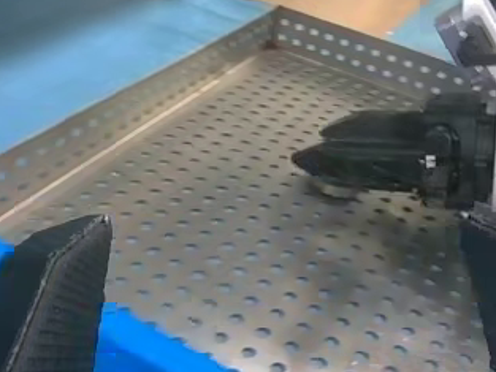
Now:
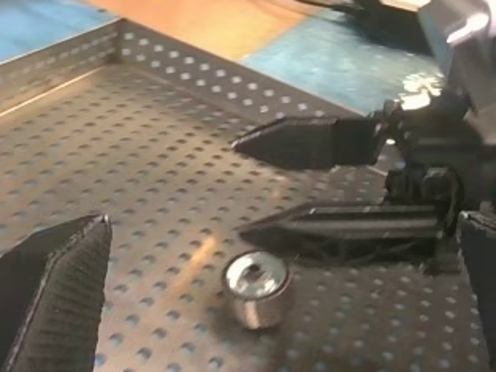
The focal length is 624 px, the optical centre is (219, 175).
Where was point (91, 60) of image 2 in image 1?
[251, 48]
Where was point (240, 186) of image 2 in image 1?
hidden
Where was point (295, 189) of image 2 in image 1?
hidden
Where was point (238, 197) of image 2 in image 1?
hidden
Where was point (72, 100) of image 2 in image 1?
[242, 85]
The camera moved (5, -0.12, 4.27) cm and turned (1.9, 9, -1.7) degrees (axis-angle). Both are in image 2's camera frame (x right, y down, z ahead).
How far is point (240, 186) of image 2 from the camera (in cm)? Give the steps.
Match in image 1: hidden, so can't triangulate
Estimated depth ~ 41.6 cm
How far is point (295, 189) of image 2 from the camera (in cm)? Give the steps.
Match in image 1: hidden, so can't triangulate
Estimated depth ~ 43.0 cm
